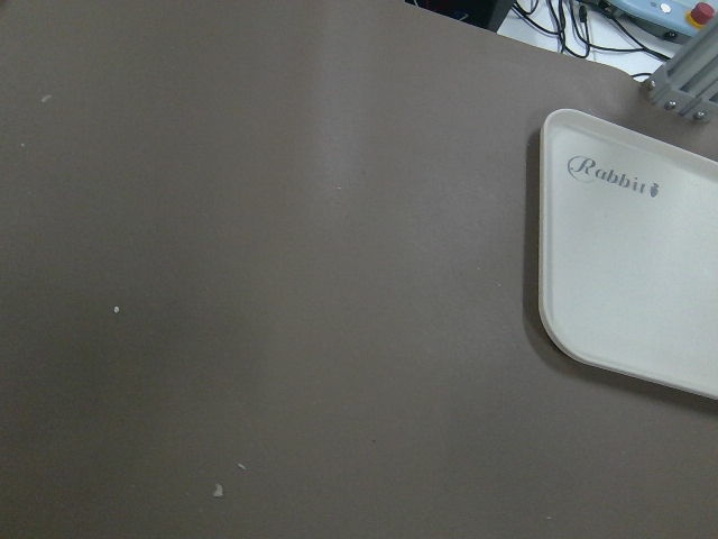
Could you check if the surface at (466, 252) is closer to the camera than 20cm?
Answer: no
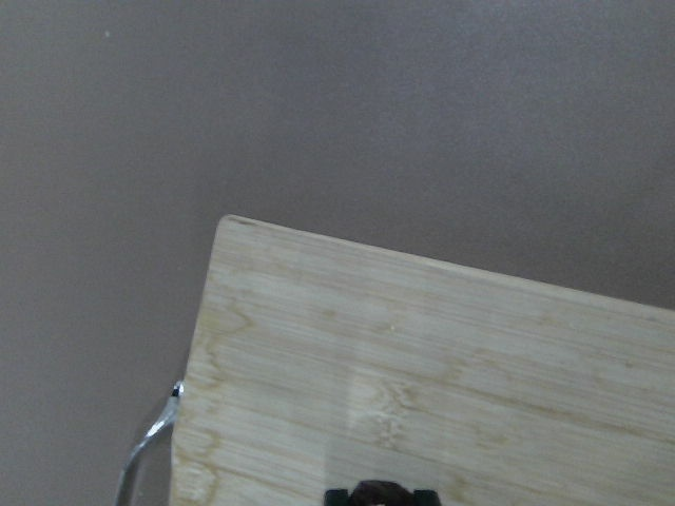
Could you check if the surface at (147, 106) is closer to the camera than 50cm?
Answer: yes
